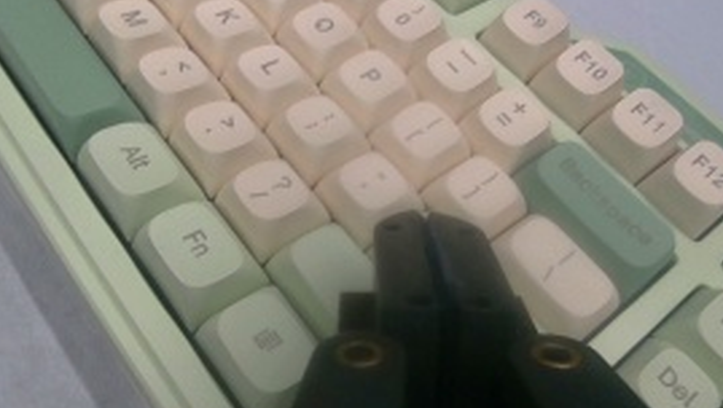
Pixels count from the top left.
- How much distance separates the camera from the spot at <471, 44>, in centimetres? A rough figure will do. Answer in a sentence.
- The distance between the lens and the spot at <471, 44> is 15cm.
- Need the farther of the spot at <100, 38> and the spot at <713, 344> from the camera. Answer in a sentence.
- Depth comparison of the spot at <100, 38> and the spot at <713, 344>: the farther is the spot at <100, 38>.
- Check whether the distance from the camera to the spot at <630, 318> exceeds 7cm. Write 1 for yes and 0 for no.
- 1
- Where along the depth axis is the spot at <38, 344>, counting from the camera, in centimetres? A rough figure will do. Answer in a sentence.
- Measured from the camera, the spot at <38, 344> is 12cm away.
